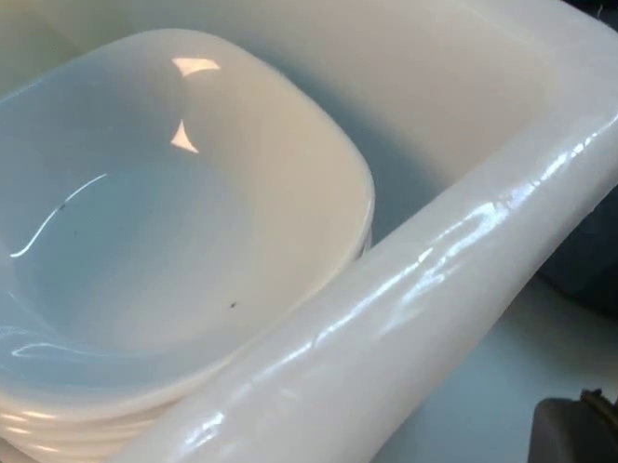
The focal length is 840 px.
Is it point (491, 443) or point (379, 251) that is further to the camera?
point (491, 443)

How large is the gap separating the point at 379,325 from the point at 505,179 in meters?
0.050

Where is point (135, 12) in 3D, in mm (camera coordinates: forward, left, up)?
(367, 76, 96)

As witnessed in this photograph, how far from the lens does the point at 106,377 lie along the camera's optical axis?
0.217m

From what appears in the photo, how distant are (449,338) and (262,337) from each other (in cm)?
3.9

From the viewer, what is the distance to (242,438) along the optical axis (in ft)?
0.505

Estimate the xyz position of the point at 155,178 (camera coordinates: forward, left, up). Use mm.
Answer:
(276, 50, 18)

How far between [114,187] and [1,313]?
62 millimetres

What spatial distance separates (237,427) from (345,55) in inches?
6.09

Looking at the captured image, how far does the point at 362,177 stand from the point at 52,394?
104mm

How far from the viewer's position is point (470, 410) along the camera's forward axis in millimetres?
314

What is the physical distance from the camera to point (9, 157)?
0.848ft

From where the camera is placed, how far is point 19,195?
0.840 ft

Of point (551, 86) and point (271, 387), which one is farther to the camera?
point (551, 86)

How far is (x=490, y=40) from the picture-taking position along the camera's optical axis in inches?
8.95

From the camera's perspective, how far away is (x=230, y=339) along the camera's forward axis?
23.2cm

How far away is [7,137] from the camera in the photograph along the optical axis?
260 mm

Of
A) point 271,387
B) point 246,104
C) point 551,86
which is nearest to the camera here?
point 271,387

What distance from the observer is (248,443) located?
0.154 m

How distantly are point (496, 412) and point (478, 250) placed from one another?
14.8cm

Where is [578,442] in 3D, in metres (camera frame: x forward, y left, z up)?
(0.102, -0.032, -0.025)

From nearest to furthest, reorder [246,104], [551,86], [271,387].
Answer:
[271,387]
[551,86]
[246,104]

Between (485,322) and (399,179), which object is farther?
(399,179)
